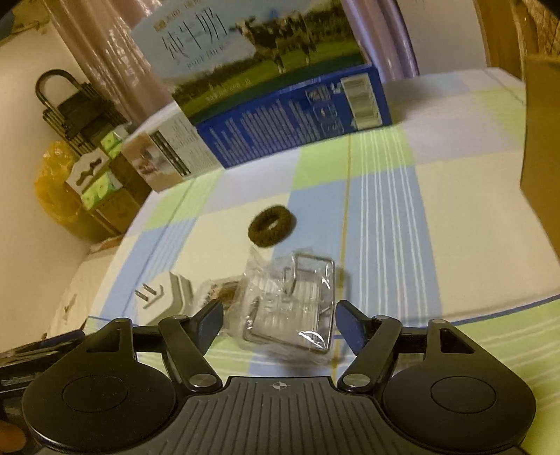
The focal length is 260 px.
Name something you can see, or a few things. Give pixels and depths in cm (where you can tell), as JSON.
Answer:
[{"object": "checked table", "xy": [384, 217], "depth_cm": 22.1}, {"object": "clear packet", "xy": [290, 311]}, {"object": "cardboard box", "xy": [540, 147]}]

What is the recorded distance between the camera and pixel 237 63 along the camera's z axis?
281 millimetres

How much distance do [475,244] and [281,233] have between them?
0.179 metres

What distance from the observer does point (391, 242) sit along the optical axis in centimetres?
20.2

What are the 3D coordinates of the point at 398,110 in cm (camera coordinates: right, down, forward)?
(17.7, -19.5, 32.4)

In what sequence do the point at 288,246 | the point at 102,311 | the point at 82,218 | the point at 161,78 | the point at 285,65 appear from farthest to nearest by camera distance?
the point at 82,218 > the point at 102,311 > the point at 161,78 > the point at 285,65 > the point at 288,246

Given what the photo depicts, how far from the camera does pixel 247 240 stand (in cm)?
28.5

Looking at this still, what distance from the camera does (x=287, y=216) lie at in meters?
0.261

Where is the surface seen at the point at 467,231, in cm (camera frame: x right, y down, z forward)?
(15.2, -0.9, 17.2)

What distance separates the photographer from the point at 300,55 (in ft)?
0.855

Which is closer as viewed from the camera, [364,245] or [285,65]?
[364,245]

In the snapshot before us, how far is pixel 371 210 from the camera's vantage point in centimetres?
23.4

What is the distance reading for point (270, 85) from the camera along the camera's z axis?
301 millimetres

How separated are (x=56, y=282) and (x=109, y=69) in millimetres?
1420

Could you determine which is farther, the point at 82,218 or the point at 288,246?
the point at 82,218

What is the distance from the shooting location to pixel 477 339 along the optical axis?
4.88 inches

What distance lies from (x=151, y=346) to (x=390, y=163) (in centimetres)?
27.6

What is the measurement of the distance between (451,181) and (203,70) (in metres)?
0.331
